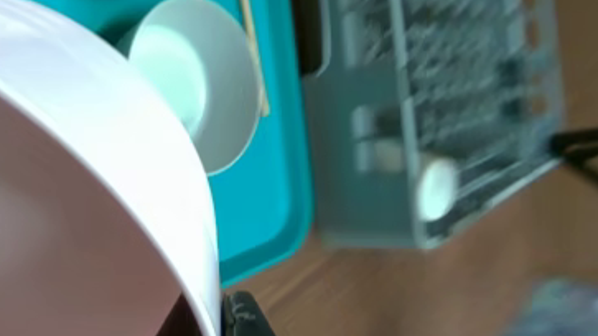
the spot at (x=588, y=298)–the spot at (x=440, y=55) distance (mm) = 647
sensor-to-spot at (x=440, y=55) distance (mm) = 715
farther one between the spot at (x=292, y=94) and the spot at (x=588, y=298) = spot at (x=588, y=298)
